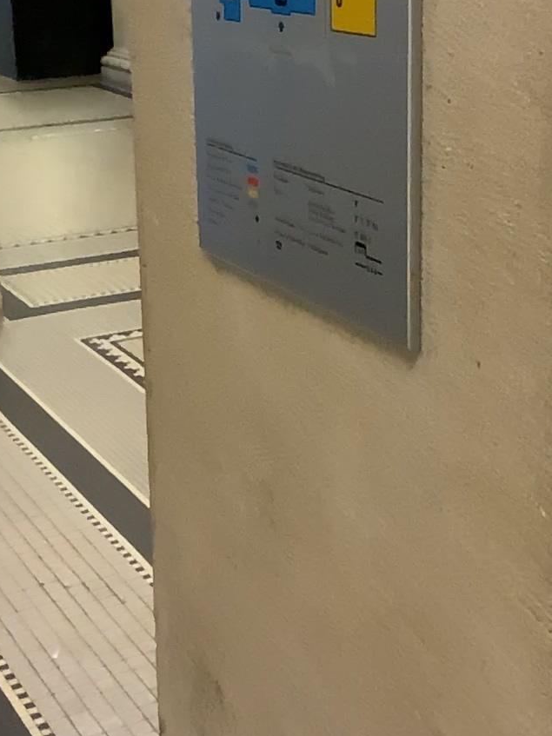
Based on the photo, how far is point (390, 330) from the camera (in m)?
1.24

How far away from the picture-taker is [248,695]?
170 centimetres

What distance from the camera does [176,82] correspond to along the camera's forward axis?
1562mm

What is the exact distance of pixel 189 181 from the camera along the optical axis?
1.58 meters

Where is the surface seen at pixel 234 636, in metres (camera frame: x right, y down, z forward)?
(-0.05, 0.32, 1.71)

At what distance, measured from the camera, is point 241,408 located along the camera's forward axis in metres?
1.57

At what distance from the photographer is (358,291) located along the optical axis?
4.20ft

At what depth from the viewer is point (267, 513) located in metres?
1.56

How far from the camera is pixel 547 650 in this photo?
1155 mm

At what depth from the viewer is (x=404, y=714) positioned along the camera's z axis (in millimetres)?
1371
